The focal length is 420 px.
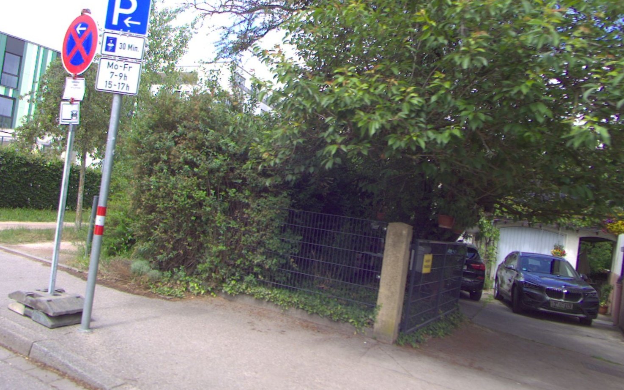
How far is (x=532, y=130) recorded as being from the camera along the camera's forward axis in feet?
11.8

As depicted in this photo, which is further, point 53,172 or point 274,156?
point 53,172

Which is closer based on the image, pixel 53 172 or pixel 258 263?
pixel 258 263

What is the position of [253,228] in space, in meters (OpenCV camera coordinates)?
(-0.86, 0.48, 6.05)

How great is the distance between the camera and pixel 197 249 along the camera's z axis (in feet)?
20.0

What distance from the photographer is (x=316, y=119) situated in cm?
452

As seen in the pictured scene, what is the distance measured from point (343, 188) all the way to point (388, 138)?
7219mm

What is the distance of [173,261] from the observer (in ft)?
21.1

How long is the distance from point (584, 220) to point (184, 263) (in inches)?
229

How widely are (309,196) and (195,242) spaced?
2018mm

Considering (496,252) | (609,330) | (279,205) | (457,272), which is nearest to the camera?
(279,205)

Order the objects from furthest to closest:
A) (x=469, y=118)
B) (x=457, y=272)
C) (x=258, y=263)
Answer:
(x=457, y=272) > (x=258, y=263) > (x=469, y=118)

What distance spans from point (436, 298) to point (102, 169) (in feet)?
46.3

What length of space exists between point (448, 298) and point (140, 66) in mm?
6112

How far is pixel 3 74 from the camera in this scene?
3437 centimetres

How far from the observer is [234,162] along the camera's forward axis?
5890mm

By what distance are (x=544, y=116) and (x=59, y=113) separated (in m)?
9.69

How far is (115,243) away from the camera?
23.9 feet

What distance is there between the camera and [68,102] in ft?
32.6

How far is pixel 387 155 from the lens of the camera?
402 cm

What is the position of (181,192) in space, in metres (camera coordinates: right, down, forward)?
(-1.84, -0.04, 5.84)

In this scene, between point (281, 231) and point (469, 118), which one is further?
point (281, 231)

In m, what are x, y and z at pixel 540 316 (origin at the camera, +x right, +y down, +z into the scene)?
(5.90, 3.03, 10.80)
